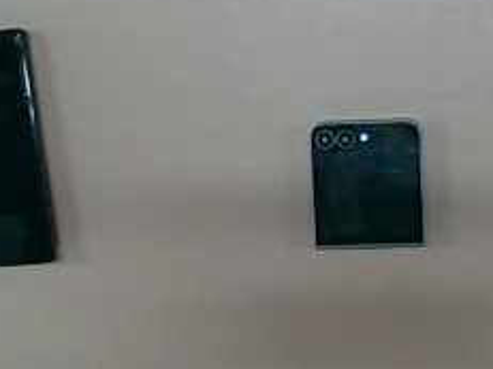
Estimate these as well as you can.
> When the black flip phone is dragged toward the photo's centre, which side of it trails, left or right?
right
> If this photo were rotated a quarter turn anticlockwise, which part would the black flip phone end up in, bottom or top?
top
